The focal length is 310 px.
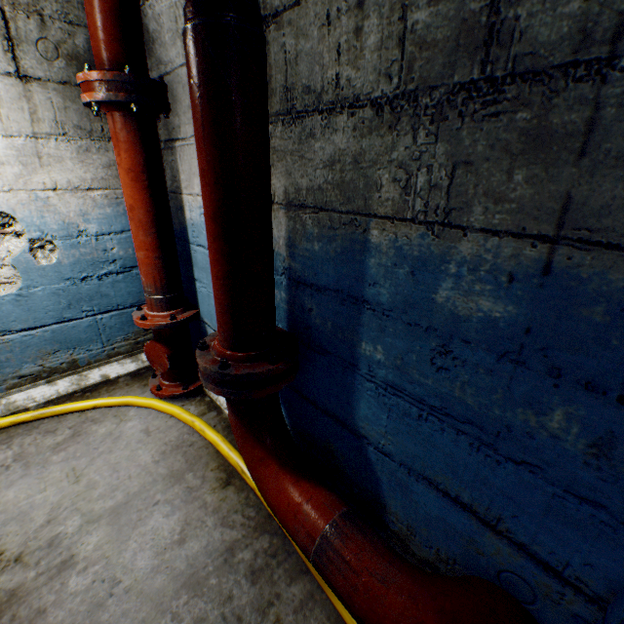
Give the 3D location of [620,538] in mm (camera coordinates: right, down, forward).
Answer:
(793, 583, 802)

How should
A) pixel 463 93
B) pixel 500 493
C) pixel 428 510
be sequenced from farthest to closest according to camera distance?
1. pixel 428 510
2. pixel 500 493
3. pixel 463 93

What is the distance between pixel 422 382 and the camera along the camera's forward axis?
1122 millimetres

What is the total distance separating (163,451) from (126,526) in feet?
1.60

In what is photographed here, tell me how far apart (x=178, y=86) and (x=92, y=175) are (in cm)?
108

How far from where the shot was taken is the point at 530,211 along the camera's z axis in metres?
0.76

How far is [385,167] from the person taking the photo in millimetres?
1007

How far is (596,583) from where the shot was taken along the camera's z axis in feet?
2.86

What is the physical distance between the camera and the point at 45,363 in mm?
2510

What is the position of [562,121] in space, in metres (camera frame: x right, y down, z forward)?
(0.54, -0.41, 0.68)

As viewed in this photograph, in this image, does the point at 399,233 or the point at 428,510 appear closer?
the point at 399,233

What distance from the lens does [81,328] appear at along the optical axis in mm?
2609

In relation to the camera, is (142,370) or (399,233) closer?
(399,233)

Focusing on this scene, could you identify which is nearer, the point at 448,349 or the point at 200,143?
the point at 448,349

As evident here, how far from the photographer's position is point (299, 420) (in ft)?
5.99

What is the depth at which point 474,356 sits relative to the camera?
96cm

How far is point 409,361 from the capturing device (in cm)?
114

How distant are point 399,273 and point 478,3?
2.25 ft

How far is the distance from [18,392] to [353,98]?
3.10 m

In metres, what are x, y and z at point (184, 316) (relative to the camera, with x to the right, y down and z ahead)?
(-0.97, 0.03, 2.37)

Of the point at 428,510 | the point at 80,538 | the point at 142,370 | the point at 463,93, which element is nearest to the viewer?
the point at 463,93

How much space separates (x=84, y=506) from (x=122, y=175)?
198cm

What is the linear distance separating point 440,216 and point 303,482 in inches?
50.5
